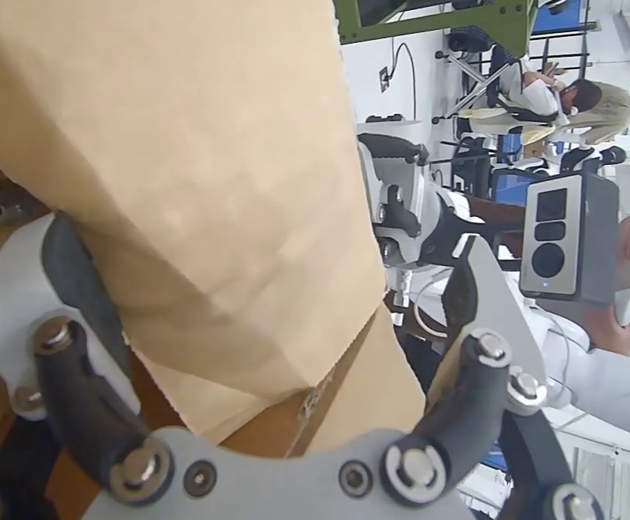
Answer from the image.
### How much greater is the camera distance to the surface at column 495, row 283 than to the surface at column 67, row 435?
4.3cm

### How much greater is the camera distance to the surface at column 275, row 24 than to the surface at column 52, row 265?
2.4cm

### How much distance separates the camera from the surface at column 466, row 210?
28.9cm

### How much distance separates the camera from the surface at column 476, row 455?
7.0cm

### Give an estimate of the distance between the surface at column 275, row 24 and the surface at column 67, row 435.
11.4cm

